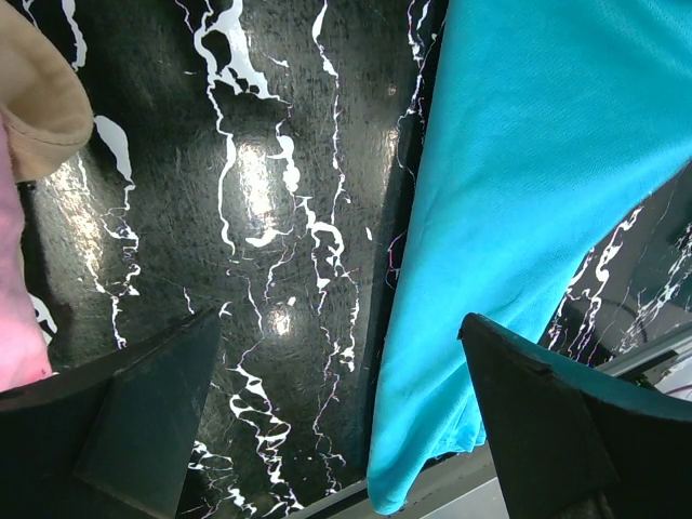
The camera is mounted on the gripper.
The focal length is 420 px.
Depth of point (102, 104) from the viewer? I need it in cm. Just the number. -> 15.4
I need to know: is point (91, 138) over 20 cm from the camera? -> Nope.
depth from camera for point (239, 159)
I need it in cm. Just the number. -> 18.7
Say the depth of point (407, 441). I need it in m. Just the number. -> 0.348
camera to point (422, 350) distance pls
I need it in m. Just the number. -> 0.283
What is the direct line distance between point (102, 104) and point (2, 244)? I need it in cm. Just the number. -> 6.1
